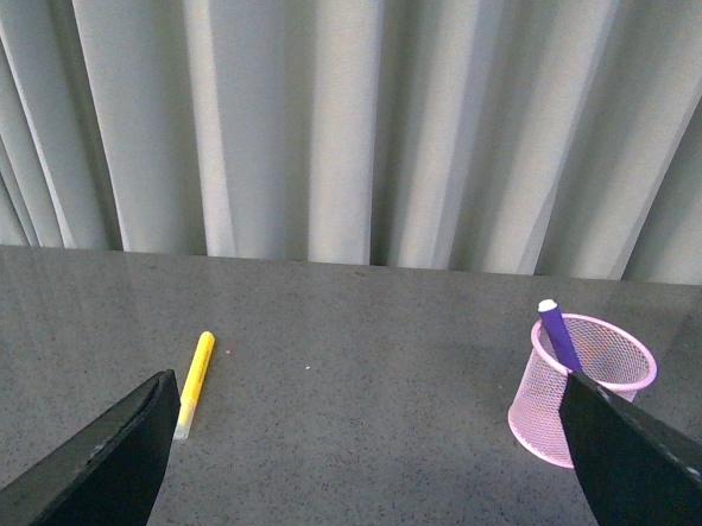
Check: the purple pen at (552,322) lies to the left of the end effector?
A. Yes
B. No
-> B
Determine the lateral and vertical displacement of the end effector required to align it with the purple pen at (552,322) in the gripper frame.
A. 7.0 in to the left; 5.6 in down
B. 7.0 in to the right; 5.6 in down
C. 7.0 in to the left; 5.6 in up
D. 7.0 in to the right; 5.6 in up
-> B
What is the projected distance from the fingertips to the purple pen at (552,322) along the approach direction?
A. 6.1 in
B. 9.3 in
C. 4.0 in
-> B
